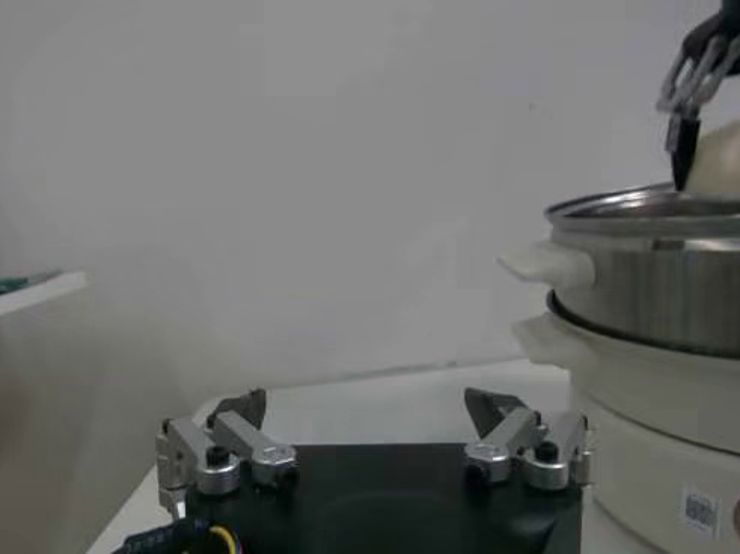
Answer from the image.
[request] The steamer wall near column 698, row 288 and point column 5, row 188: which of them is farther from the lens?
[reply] Point column 5, row 188
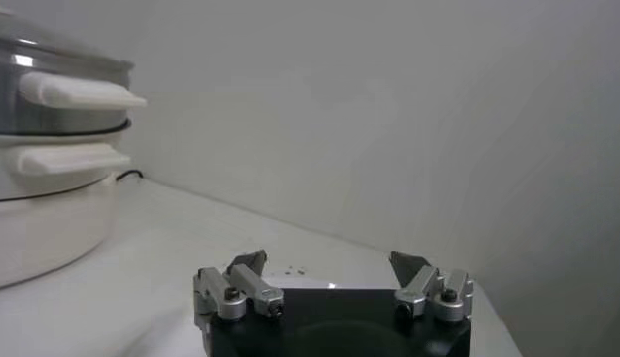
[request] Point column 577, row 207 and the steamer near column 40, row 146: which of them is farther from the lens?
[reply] Point column 577, row 207
